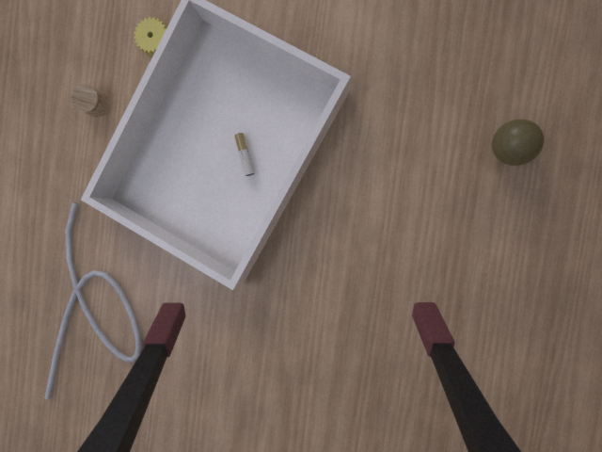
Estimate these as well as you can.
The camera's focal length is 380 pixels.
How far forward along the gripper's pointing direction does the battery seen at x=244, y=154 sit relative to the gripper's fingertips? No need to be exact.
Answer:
Only counting the approach direction, the battery seen at x=244, y=154 is forward of the fingertip plane by 11 in.
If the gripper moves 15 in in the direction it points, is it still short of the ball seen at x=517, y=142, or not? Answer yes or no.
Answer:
no
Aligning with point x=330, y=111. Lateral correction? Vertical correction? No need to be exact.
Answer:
You point straight at point x=330, y=111 after moving 1 in to the right and 1 in up.
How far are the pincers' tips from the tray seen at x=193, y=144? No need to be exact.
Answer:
The gap from the gripper tips to the tray seen at x=193, y=144 is around 12 in.
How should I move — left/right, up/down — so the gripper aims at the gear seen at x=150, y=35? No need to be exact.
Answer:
For the TCP to aim directly at the gear seen at x=150, y=35, the required in-plane correction is 6 in to the left and 4 in up.
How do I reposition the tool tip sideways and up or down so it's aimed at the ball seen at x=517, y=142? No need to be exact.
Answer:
Before approaching the ball seen at x=517, y=142, the arm must first move 8 in to the right and 0 in up.
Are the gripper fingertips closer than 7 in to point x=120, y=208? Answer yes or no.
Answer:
no
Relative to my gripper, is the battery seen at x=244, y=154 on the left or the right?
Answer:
From the hand's current position, the battery seen at x=244, y=154 is to the left.
